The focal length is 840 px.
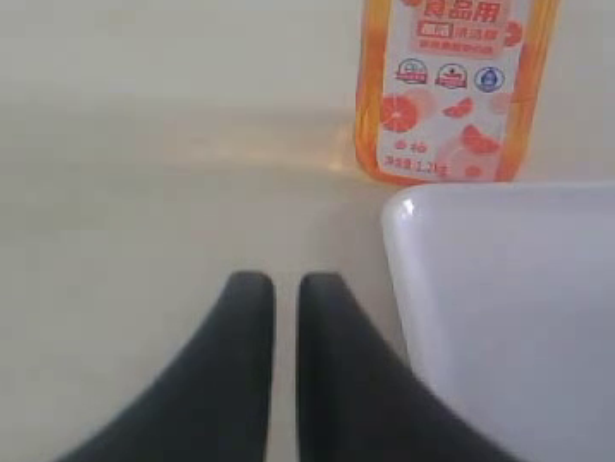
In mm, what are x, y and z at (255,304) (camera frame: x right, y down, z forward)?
(-6, 9, 106)

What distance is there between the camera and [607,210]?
0.415 metres

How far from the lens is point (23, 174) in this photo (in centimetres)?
42.9

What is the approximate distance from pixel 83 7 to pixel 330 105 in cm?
20.8

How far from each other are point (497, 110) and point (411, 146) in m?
0.044

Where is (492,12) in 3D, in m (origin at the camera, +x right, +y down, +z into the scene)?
(0.075, -0.088, 0.336)

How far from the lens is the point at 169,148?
1.474 feet

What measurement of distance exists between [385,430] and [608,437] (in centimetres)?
26.9

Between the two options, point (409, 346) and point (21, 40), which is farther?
point (21, 40)

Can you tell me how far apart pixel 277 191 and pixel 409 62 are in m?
0.102

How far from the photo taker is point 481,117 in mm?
375

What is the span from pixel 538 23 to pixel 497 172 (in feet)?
0.279

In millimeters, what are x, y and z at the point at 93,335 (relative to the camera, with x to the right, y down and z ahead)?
(-87, 42, 349)

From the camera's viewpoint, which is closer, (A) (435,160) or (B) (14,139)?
(A) (435,160)

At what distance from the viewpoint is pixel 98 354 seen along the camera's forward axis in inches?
13.45

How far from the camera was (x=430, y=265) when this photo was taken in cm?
38.4

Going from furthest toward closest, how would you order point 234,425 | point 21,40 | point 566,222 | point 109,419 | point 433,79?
1. point 21,40
2. point 566,222
3. point 433,79
4. point 109,419
5. point 234,425

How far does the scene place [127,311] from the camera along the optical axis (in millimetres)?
360

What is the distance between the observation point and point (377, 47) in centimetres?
36.3

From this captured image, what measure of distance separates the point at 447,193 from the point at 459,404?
11.8cm

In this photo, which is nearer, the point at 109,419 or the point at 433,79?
the point at 109,419

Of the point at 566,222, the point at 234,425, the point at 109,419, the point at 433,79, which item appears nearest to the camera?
the point at 234,425

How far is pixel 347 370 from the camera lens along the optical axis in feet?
0.292
